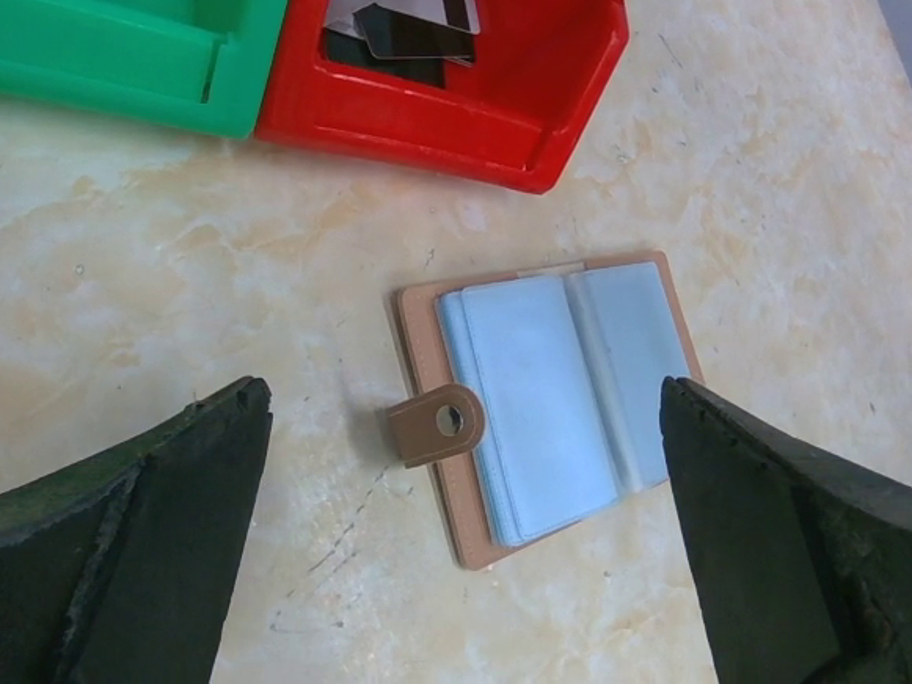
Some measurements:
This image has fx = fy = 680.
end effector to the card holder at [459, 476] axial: 1 inch
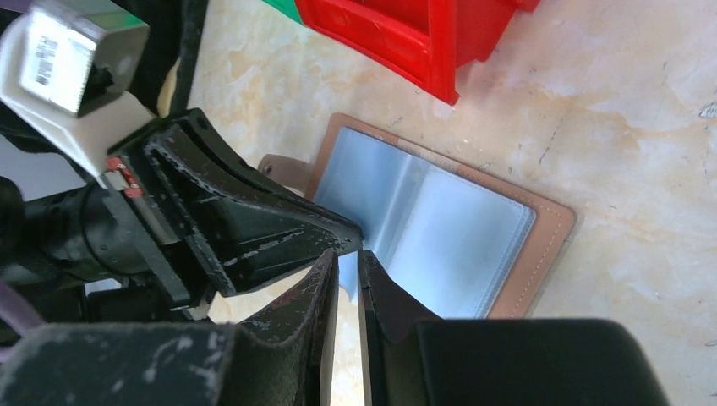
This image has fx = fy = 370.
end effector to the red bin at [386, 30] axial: 4 inches
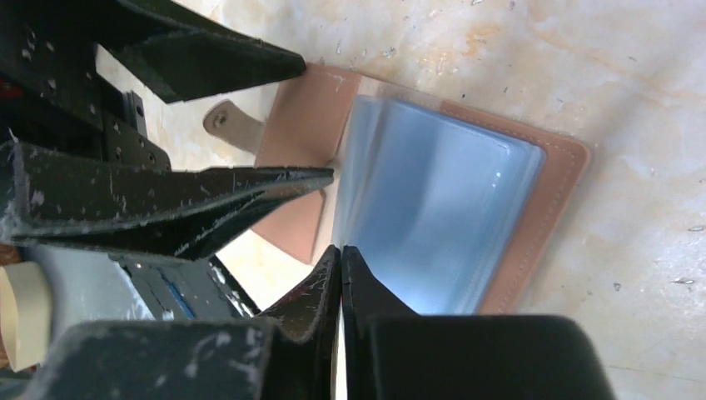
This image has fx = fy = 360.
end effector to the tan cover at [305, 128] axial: 3 inches
